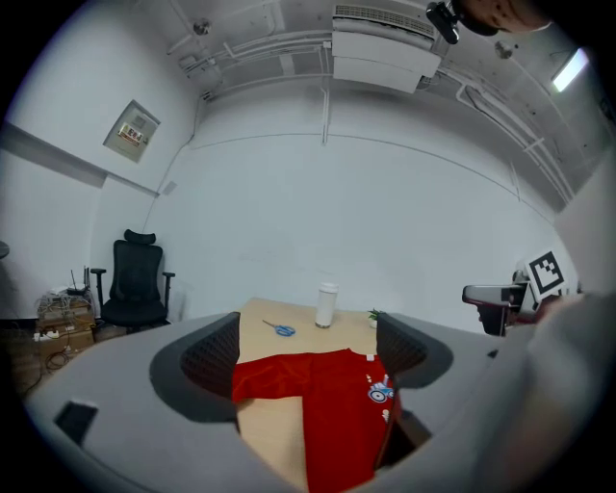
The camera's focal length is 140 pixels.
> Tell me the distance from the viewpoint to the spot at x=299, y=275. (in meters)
Depth: 0.991 meters.
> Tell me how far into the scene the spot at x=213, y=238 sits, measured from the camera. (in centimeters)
It's roughly 110.3 centimeters from the lens.
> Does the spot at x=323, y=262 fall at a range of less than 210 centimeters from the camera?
yep
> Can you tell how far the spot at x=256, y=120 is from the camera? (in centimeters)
It's 120.7 centimeters away.
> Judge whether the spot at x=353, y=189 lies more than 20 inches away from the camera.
yep
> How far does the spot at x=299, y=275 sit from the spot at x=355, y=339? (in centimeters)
Just about 57.2 centimeters.
